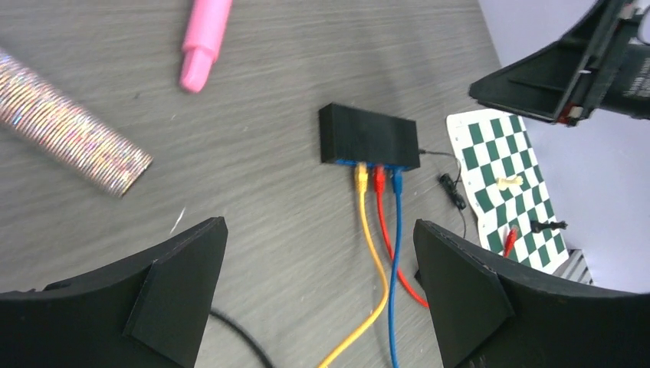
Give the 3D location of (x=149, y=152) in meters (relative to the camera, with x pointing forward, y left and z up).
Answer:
(0.288, 0.153, 0.028)

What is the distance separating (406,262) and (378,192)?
0.10m

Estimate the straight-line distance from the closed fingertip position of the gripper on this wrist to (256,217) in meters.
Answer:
0.20

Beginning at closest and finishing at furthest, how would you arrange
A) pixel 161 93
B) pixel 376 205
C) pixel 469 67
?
1. pixel 161 93
2. pixel 376 205
3. pixel 469 67

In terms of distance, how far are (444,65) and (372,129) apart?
254mm

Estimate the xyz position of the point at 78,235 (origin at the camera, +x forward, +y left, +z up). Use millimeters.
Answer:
(251, 189, -39)

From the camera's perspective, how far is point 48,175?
247 mm

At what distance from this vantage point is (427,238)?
0.428 ft

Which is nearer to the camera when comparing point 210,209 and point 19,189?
point 19,189

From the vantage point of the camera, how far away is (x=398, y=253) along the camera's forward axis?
1.322 feet

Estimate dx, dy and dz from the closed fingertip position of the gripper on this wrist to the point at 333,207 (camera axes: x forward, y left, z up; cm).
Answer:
(23.5, -1.3, -0.8)

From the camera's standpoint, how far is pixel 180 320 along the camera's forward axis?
0.333ft

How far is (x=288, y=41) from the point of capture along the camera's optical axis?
389 mm

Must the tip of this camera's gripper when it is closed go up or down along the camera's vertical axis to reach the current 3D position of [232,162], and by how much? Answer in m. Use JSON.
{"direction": "up", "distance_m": 0.041}

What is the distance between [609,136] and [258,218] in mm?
664

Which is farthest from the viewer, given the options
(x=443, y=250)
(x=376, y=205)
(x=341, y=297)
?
(x=376, y=205)

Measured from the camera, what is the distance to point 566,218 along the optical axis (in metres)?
0.71

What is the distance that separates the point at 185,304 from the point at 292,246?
0.24 m

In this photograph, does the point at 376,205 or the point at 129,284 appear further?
the point at 376,205

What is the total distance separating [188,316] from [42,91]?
0.22m

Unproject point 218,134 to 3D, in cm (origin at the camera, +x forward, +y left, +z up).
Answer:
(32.5, 10.5, 4.9)

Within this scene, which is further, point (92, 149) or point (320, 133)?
point (320, 133)

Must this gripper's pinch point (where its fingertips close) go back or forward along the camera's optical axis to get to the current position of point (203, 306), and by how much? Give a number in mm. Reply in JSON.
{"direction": "back", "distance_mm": 29}

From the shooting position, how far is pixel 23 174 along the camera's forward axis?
0.785ft

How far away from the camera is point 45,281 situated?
0.777 feet

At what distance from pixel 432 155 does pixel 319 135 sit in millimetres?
203

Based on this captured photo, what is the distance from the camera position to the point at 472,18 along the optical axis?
25.17 inches
